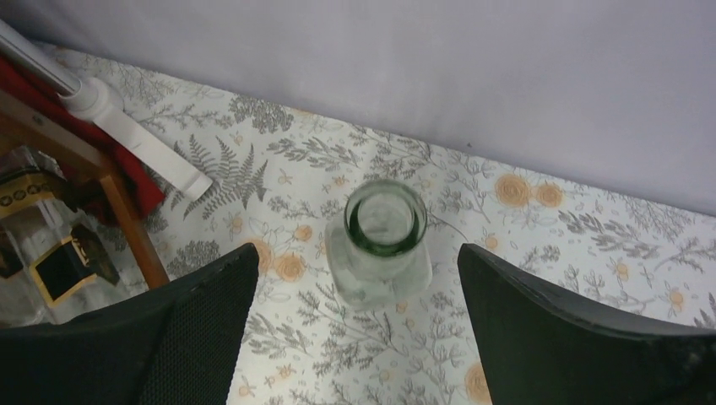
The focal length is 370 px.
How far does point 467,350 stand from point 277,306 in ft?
0.636

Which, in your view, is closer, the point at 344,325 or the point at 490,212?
the point at 344,325

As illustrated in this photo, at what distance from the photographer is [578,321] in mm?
72

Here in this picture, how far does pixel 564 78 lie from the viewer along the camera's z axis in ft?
0.935

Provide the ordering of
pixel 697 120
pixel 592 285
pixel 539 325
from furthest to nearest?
pixel 592 285
pixel 697 120
pixel 539 325

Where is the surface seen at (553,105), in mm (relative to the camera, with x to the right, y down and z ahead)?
(168, -88, 317)

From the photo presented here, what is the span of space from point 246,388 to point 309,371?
0.061 meters

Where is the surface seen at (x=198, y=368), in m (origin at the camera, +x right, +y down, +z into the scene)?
(-0.043, 0.043, 0.097)

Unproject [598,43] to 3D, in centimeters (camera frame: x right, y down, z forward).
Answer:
(16.3, -11.2, 24.8)

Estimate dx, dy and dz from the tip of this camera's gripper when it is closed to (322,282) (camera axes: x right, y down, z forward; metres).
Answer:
(-0.040, 0.060, 0.227)

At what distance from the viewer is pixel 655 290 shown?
1.230 feet

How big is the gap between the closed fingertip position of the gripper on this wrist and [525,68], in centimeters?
22.9

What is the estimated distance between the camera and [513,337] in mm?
99

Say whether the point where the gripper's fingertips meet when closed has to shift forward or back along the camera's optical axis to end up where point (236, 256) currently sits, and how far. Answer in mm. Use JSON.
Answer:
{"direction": "back", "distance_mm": 22}

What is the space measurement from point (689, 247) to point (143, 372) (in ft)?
1.663

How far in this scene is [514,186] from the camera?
40.8 cm

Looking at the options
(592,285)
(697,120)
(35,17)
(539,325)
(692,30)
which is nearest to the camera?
(539,325)

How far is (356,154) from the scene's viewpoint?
0.418 metres

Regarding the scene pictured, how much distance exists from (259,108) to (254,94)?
2.5cm

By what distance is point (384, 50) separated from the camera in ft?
1.023

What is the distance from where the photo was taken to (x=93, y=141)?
0.394 m

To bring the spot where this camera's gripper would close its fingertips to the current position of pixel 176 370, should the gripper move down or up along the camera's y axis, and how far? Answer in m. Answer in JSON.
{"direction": "down", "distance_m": 0.020}

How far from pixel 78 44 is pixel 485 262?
54.8 cm

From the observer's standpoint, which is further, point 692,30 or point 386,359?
point 386,359

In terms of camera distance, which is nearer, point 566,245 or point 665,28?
point 665,28

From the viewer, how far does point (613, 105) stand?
0.298 meters

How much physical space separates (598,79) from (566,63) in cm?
3.0
